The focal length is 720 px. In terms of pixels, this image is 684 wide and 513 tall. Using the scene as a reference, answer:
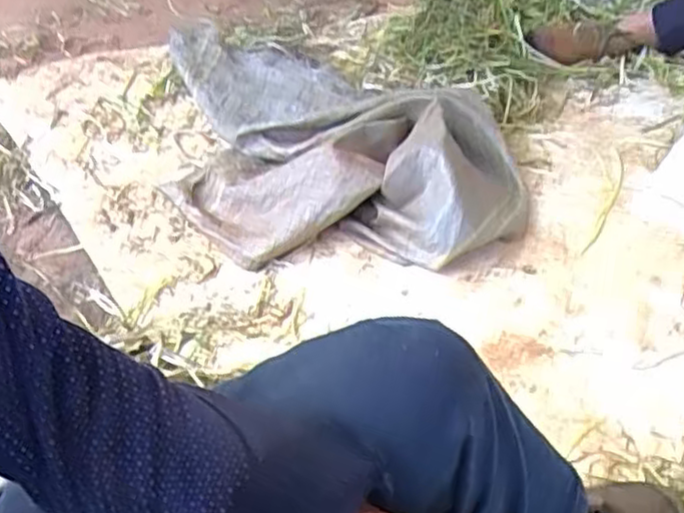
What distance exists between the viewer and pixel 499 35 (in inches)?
59.42

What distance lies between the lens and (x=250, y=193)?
1.244 metres

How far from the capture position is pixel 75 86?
152.0 cm

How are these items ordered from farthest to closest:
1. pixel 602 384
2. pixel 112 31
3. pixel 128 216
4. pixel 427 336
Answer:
pixel 112 31, pixel 128 216, pixel 602 384, pixel 427 336

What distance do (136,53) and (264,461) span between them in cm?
145.2

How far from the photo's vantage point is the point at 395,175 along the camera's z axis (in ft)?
3.787

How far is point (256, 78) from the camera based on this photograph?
153.9 cm

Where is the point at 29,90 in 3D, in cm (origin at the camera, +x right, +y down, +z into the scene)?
(-66.1, -35.1, 152.1)

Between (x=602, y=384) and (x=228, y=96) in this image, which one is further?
(x=228, y=96)

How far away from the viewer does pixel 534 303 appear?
1067mm

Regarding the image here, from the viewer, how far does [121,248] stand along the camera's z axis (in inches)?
48.62

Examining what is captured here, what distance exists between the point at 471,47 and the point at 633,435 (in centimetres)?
86.8

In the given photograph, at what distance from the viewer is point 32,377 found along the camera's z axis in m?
0.356

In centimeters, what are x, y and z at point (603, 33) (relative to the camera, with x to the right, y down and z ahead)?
(56.1, -47.9, 154.3)

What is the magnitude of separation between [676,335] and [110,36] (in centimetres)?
138.4

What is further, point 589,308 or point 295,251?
point 295,251

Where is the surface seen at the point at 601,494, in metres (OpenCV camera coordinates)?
(0.298, 0.273, 0.825)

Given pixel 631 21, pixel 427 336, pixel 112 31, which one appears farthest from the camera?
pixel 112 31

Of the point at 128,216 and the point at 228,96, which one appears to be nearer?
the point at 128,216

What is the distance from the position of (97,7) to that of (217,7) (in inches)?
11.77

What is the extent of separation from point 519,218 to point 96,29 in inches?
44.45

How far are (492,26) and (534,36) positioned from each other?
0.565 ft

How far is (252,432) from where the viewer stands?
0.399 meters
